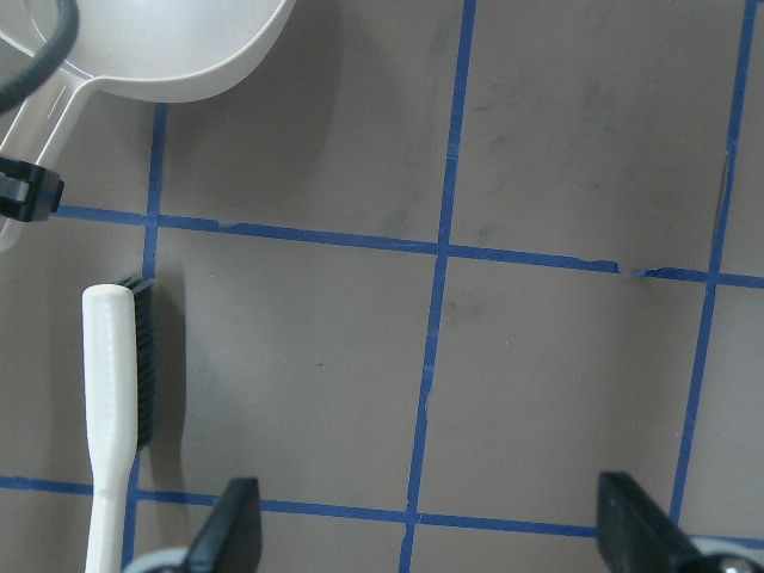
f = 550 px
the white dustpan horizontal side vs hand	Left.
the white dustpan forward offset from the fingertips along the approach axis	28.7 centimeters.
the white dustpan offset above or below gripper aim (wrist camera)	Up by 21.5 centimeters.
